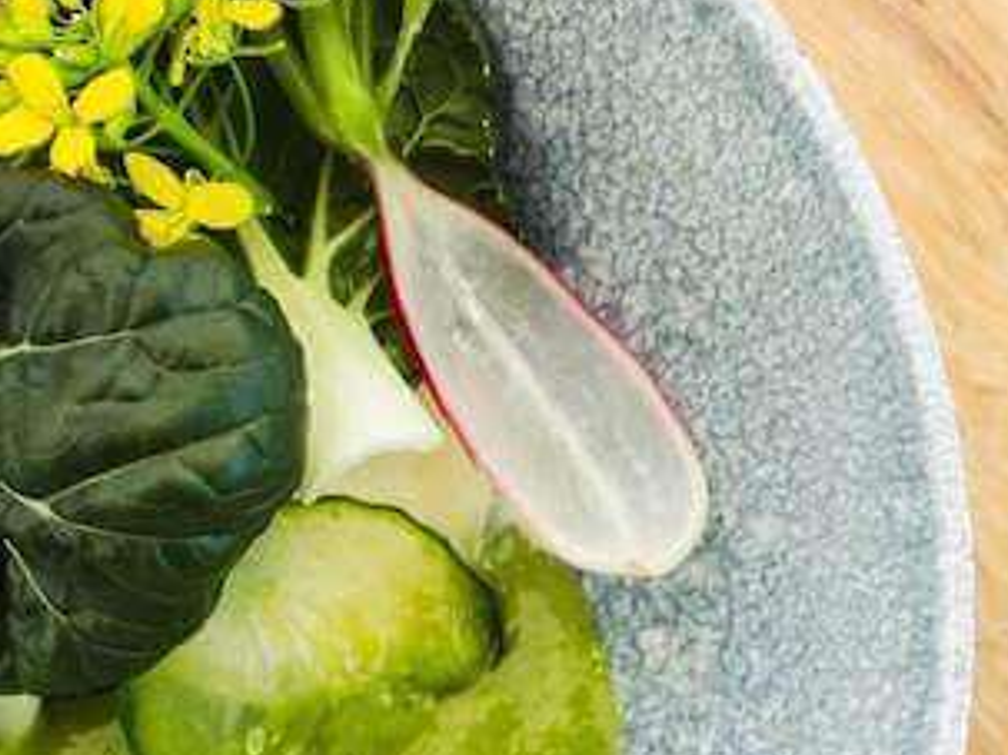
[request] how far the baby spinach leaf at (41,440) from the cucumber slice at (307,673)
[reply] 4.3 centimeters.
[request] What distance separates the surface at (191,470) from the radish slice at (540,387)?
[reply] 4.2 centimeters.
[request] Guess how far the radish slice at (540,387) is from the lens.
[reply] 35.9 centimeters.
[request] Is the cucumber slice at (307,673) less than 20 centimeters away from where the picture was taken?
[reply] No.
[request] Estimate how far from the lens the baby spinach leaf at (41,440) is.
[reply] 33.2 centimeters.
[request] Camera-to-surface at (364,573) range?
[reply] 36.3 centimeters.
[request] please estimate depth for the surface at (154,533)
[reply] 33.4 centimeters.
